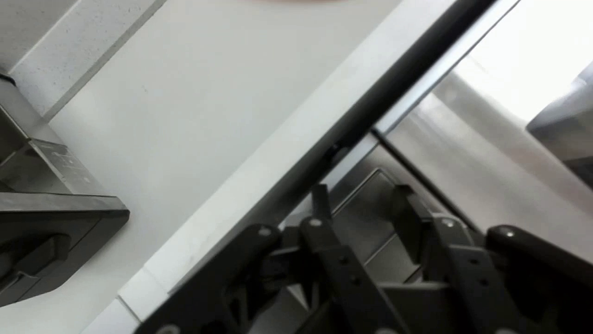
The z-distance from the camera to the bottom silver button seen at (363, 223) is 175 mm.
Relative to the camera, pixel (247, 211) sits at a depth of 170 mm.
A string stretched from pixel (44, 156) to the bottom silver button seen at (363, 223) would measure 482 mm.
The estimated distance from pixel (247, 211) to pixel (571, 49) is 179 mm.
